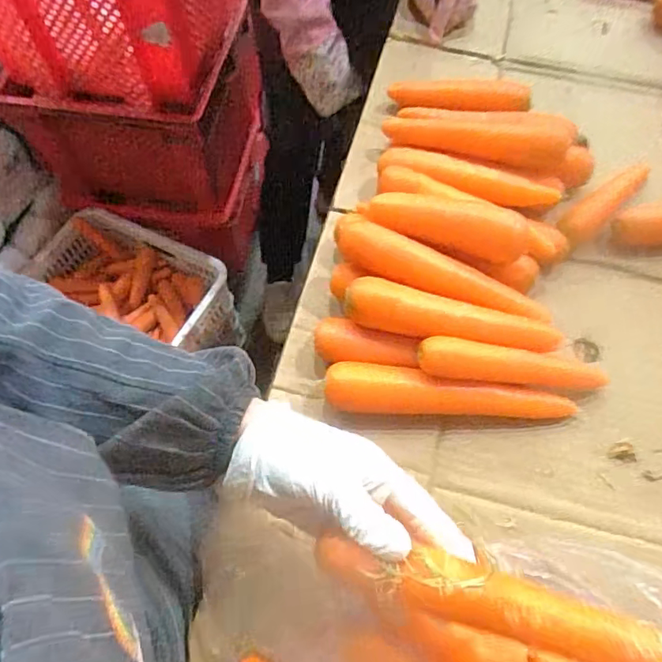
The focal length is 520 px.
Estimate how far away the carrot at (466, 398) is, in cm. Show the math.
Edge pixels: (324, 385), (576, 406)
True span ~ 21.1 cm
Apparent span = sqrt((576 - 324)**2 + (406 - 385)**2) = 253 px
Depth = focal length * true span / apparent span = 520 * 21.1 / 253 = 43.4 cm
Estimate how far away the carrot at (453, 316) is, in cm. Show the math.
Edge pixels: (346, 291), (558, 349)
True span ~ 17.9 cm
Apparent span = sqrt((558 - 346)**2 + (349 - 291)**2) = 220 px
Depth = focal length * true span / apparent span = 520 * 17.9 / 220 = 42.3 cm
